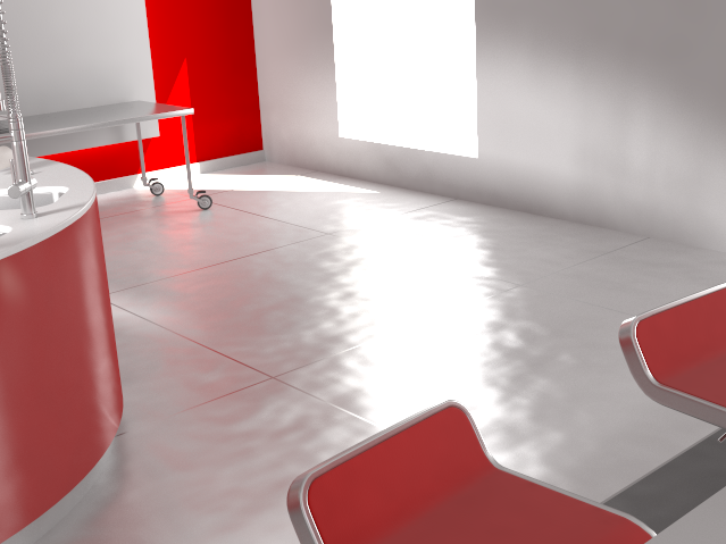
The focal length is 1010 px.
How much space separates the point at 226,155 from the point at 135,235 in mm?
2000

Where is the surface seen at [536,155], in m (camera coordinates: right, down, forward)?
(1.06, -0.71, 6.09)

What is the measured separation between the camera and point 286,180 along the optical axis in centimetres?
755

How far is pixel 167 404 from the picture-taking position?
3.82 metres

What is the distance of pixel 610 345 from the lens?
163 inches

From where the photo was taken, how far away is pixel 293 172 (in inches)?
308

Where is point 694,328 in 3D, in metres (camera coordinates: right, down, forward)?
(0.71, 0.12, 2.13)

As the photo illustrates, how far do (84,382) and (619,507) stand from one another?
1653 millimetres

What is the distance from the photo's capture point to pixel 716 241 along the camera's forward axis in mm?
5296

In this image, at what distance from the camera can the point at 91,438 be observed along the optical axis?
10.4 ft

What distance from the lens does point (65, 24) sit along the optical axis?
6683 mm

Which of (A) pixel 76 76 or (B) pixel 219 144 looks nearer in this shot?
(A) pixel 76 76

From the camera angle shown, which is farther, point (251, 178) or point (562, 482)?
point (251, 178)

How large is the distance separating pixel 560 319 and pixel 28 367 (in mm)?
2430

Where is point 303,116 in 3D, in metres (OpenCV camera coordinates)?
(-0.46, -1.20, 7.77)

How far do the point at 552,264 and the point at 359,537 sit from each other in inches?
152

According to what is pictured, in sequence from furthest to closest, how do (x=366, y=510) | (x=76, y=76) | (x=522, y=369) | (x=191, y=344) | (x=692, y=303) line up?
1. (x=76, y=76)
2. (x=191, y=344)
3. (x=522, y=369)
4. (x=692, y=303)
5. (x=366, y=510)

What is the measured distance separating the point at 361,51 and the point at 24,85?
240 cm

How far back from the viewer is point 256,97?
814cm

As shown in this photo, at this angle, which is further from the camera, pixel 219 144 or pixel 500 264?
pixel 219 144

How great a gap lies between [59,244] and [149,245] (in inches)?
120

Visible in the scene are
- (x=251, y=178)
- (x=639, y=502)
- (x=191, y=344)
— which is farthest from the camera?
(x=251, y=178)

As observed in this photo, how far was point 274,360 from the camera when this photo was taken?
165 inches
